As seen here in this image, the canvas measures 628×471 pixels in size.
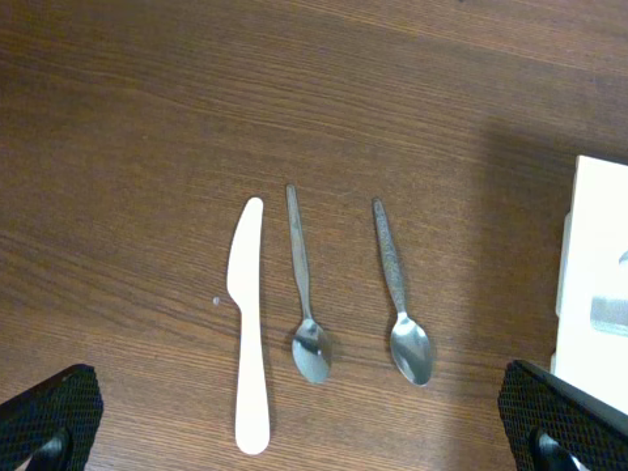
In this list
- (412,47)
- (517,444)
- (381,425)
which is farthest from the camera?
(412,47)

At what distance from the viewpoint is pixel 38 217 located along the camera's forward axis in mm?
301

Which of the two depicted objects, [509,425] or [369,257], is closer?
[509,425]

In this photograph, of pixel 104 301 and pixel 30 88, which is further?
pixel 30 88

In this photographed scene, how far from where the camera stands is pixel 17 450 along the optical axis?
68mm

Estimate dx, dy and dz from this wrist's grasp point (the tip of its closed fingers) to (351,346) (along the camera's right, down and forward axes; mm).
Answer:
(29, 44, 203)

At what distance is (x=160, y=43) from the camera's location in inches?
13.17

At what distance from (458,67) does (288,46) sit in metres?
0.139

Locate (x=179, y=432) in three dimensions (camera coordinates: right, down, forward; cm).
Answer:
(-9.0, 13.2, 28.0)

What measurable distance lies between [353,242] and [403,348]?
82 mm

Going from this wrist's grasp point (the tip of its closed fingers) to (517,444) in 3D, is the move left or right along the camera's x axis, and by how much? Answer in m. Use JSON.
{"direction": "right", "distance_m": 0.046}

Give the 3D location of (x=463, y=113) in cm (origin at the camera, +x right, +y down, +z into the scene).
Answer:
(11.9, -9.7, 33.9)

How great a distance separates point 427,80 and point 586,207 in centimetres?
15.2

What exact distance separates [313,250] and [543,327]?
0.176m

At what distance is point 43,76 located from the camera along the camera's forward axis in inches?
12.70

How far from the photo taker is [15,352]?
0.283 meters

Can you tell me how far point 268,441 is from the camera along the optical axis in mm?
283

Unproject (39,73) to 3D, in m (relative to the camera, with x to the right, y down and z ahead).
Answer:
(-0.213, -0.126, 0.323)

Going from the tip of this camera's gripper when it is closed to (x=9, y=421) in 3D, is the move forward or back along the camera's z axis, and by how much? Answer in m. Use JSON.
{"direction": "back", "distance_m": 0.029}

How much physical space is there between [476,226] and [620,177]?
9.4cm

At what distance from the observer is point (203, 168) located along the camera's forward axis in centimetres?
31.7

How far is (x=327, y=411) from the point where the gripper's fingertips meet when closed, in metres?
0.213

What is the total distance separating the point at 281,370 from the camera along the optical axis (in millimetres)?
292

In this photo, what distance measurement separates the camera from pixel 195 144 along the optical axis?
0.320 meters

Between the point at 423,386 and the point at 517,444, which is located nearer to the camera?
the point at 517,444

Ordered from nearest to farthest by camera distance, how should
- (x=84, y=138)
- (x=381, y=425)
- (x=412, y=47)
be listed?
(x=381, y=425), (x=84, y=138), (x=412, y=47)

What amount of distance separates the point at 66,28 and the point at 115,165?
12.6 centimetres
